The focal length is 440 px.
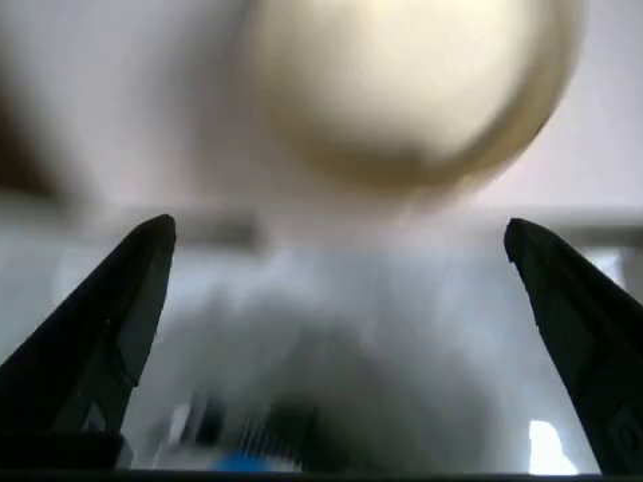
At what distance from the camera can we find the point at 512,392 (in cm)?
56.3

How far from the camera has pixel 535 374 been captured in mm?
557

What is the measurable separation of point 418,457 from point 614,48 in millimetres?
547

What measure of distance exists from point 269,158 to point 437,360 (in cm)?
44.9

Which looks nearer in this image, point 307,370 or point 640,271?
point 640,271

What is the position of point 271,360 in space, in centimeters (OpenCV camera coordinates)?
(-7.3, 17.5, 64.1)

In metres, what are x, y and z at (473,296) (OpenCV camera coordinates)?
(0.196, 0.072, 0.574)

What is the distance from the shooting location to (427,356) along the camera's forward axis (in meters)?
0.59

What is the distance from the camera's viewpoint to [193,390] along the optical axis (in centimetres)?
67.2

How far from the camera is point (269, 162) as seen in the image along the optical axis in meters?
0.23

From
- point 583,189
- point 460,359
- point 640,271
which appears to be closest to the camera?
point 583,189

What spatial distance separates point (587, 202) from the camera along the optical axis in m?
0.19

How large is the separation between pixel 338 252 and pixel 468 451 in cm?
31.1

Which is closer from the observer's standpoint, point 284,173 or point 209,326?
point 284,173

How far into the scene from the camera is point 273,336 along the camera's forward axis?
2.101ft

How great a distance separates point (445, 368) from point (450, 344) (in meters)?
0.03

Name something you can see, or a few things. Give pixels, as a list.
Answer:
- dish [413,87]

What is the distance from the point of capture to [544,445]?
555 mm
